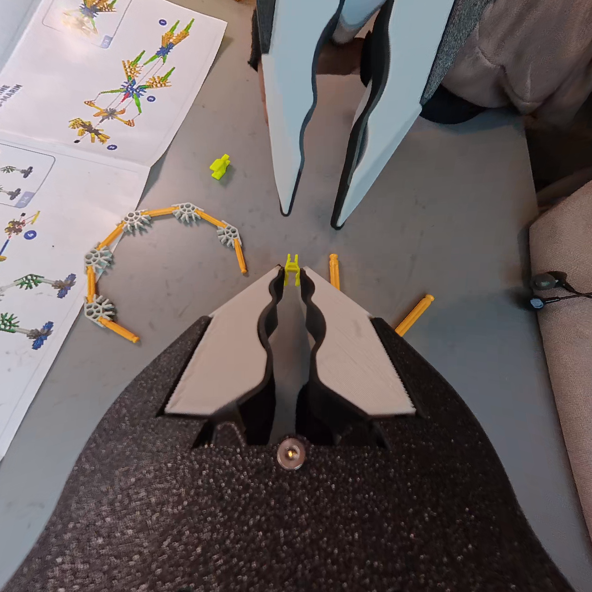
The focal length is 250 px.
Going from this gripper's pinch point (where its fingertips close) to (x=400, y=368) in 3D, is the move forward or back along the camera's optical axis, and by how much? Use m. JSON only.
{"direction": "back", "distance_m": 0.077}

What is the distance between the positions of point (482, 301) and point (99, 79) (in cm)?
36.0

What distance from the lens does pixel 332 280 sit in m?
0.174

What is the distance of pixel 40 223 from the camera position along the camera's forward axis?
0.165 metres

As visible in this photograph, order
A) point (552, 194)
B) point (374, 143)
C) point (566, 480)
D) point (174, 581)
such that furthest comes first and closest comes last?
point (552, 194)
point (566, 480)
point (374, 143)
point (174, 581)

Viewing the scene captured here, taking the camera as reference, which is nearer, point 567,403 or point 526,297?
point 567,403

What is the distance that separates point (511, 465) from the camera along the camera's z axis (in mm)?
150

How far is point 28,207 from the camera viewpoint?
0.549 feet

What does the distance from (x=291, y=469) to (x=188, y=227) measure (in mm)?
171

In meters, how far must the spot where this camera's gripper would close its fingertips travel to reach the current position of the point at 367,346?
0.079

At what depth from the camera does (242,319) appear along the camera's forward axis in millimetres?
95

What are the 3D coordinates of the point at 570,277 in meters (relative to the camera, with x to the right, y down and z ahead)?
(0.191, -0.013, 0.173)

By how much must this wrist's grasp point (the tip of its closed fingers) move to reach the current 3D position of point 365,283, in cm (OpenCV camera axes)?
(5.1, 0.6, 2.7)

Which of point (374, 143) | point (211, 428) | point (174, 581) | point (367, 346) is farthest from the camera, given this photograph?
point (374, 143)

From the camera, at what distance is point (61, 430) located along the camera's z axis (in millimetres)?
130

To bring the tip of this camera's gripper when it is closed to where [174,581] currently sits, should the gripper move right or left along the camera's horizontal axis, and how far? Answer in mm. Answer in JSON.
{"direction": "left", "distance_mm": 18}

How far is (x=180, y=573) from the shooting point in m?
0.038

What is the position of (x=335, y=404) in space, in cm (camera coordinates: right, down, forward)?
(1.1, 3.0, 6.9)

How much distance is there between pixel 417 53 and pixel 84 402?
23.4 cm

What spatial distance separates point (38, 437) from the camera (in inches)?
5.04

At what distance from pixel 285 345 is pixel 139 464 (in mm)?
109

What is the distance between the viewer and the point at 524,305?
0.618 ft

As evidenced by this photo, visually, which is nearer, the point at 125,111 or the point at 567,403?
the point at 567,403

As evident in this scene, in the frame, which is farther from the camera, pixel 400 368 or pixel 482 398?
pixel 482 398

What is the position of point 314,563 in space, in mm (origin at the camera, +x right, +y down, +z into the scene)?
(3, 42, 39)

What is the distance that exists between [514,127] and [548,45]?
71 mm
